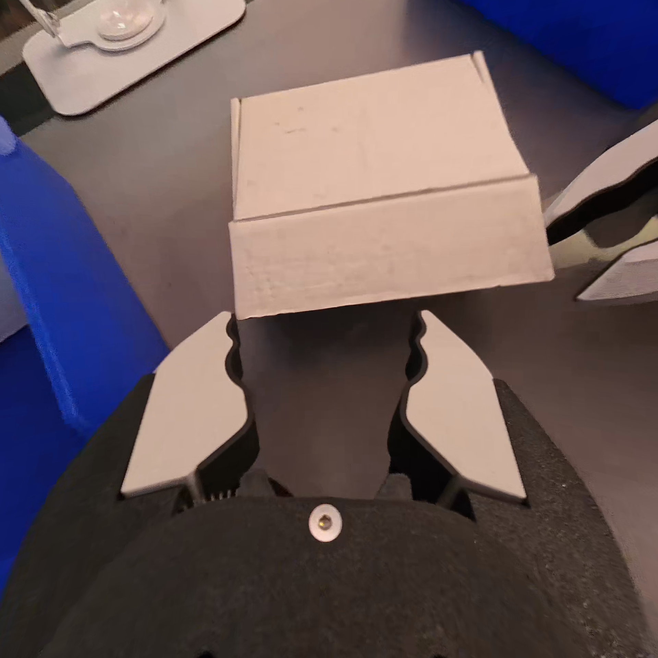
From the viewpoint, the spot at pixel (213, 193) is farther than the spot at pixel (643, 389) by approximately 7.5 centimeters.
The camera's distance to the spot at pixel (245, 16) comes out to 29.2 centimeters.
Relative to the camera, the spot at pixel (441, 218) sits at a depth of 13.2 centimeters.
The spot at pixel (444, 110) lies at roughly 15.2 centimeters from the camera.
From the look of it, the spot at pixel (655, 363) is 15.9 centimeters from the camera.
